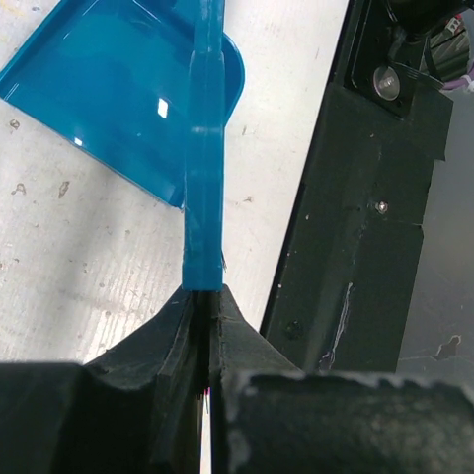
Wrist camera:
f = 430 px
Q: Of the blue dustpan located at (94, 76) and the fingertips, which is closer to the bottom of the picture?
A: the fingertips
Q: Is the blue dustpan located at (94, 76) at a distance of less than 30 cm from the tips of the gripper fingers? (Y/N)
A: Y
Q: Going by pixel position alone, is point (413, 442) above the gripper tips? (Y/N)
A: N
